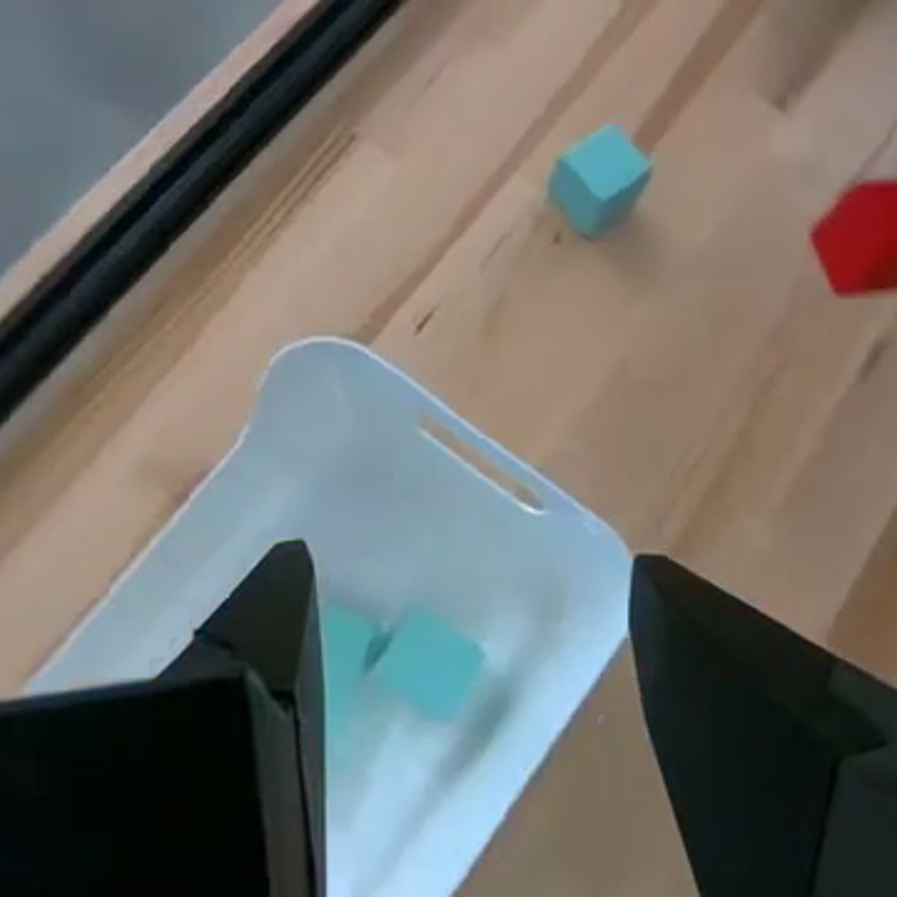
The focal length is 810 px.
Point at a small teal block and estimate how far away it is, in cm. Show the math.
Pixel: (599, 180)
Edge pixels: (561, 212), (637, 144)
Apparent size = sqrt((637 - 561)**2 + (212 - 144)**2) = 102 px
Real size ~ 4.2 cm
Depth = focal length * real size / apparent size = 810 * 4.2 / 102 = 33.4 cm
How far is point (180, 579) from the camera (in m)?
0.306
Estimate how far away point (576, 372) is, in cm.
34.3
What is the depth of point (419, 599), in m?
0.312
